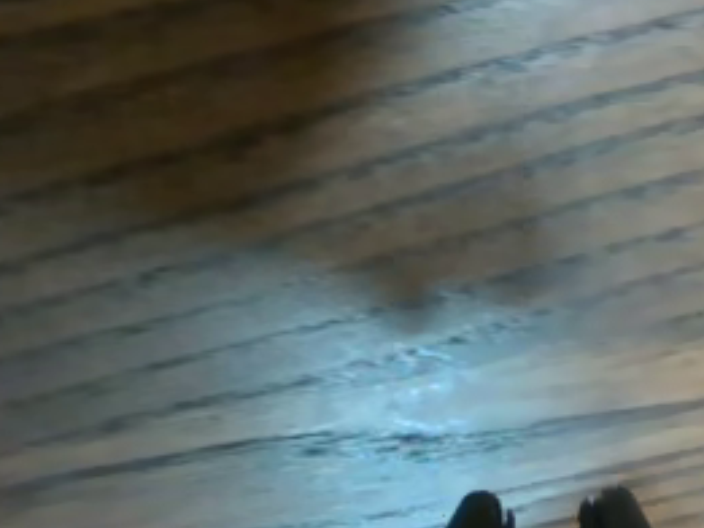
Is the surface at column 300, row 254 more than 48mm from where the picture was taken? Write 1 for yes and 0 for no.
1
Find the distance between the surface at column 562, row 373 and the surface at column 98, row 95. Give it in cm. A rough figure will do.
About 7cm.
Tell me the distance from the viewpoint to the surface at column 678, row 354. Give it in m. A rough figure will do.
About 0.12m.
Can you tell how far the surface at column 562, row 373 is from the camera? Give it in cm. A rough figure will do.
About 12cm.
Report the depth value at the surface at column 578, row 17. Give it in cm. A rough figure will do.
About 9cm.
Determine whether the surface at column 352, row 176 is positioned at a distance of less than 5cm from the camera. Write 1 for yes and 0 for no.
0
